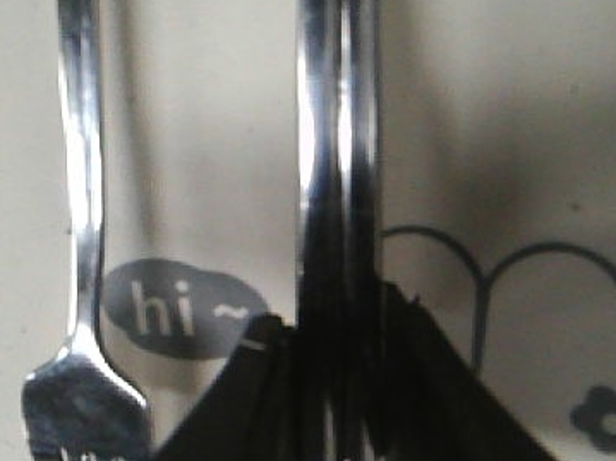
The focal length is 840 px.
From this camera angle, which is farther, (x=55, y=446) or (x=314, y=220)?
(x=55, y=446)

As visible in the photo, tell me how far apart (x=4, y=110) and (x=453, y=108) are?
0.08 meters

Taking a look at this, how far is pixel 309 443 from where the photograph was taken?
0.403 feet

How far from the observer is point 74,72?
0.457 feet

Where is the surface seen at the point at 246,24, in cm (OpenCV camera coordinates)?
(-1.0, -3.2, 12.9)

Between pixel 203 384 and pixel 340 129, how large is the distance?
0.06m

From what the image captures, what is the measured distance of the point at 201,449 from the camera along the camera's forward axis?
0.08m

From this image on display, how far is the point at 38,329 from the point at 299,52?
77 mm

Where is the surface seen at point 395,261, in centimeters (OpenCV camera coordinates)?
(1.4, 0.5, 13.4)

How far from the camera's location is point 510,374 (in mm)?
135

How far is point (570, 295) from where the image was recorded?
0.13m

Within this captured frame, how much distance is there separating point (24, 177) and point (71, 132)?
14mm

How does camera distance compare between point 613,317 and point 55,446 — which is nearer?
point 613,317

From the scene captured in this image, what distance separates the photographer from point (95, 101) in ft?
0.46

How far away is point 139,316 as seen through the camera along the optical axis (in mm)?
152

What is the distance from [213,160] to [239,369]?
1.94 inches

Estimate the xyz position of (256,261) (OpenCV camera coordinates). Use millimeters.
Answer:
(-9, 5, 142)

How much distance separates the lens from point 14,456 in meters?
0.17

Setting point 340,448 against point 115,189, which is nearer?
point 340,448

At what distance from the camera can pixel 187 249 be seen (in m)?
0.14

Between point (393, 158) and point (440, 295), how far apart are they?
0.076ft
